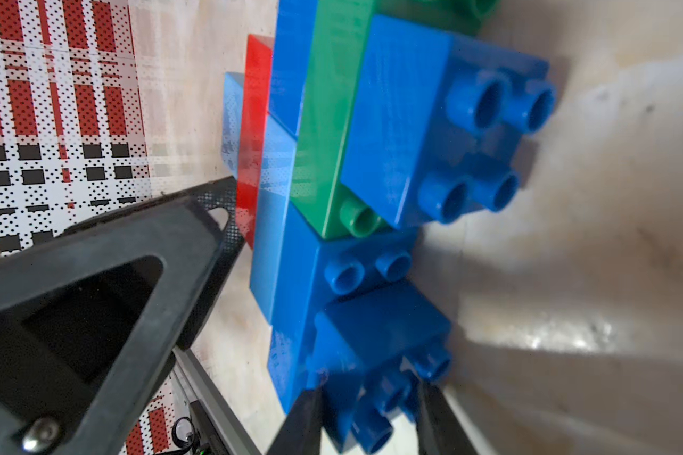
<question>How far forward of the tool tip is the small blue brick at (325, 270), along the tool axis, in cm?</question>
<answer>0.9 cm</answer>
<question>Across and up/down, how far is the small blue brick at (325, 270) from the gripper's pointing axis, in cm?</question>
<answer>left: 1.0 cm, up: 3.8 cm</answer>
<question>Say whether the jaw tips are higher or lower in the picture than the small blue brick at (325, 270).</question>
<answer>lower</answer>
